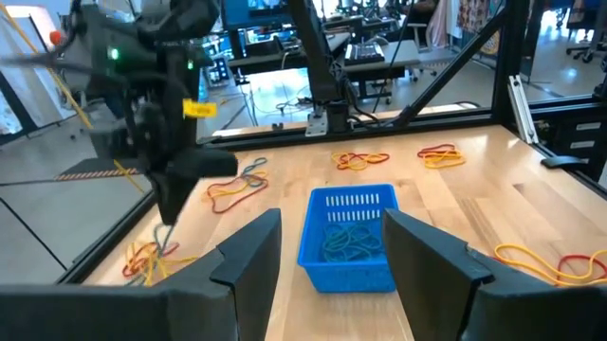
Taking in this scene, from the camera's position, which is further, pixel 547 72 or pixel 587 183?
pixel 547 72

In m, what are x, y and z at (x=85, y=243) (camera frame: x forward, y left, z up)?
(2.058, 1.489, -0.477)

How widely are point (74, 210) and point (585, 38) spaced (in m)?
5.815

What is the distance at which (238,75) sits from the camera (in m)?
1.342

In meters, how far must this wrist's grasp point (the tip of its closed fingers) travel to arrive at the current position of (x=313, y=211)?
0.298

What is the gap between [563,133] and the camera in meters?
0.661

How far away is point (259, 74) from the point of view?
4.298 ft

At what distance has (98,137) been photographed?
30.9 centimetres

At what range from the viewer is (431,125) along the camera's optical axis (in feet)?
2.290

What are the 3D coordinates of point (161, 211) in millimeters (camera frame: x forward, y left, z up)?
(371, 175, -46)

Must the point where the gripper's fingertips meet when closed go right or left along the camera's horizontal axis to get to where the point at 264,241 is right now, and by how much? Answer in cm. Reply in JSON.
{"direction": "left", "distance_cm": 2.1}

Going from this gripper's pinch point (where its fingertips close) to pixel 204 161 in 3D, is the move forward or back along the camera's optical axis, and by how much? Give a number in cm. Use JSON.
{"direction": "forward", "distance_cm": 20.1}

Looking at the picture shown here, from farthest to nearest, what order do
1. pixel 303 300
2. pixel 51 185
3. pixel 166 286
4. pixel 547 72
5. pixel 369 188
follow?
pixel 547 72 > pixel 51 185 > pixel 369 188 > pixel 303 300 > pixel 166 286

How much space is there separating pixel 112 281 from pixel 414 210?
439 mm

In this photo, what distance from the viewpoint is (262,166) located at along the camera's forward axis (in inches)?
26.52

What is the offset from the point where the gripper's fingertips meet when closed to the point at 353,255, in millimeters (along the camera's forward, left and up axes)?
(277, -49, -84)

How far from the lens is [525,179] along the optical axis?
0.481 metres

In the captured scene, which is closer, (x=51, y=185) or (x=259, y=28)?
(x=259, y=28)

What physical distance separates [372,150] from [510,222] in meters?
0.311

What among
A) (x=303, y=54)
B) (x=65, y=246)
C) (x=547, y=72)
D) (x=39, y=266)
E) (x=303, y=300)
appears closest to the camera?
(x=303, y=300)

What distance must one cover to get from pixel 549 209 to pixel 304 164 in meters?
0.415

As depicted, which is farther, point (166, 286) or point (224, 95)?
point (224, 95)

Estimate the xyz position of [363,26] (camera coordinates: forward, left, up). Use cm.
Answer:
(144.5, -27.3, 69.8)

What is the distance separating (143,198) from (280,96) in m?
3.616

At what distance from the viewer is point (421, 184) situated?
1.693ft

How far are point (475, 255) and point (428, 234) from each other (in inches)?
0.55

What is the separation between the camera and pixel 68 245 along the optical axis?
2.074m
